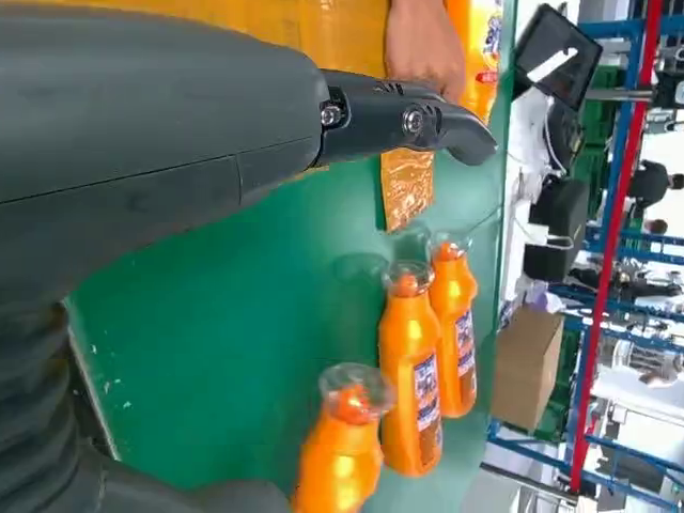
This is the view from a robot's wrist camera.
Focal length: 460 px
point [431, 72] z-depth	19.5 inches
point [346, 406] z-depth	16.2 inches
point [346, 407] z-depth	16.2 inches
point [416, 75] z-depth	19.4 inches
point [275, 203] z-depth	15.7 inches
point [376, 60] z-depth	19.2 inches
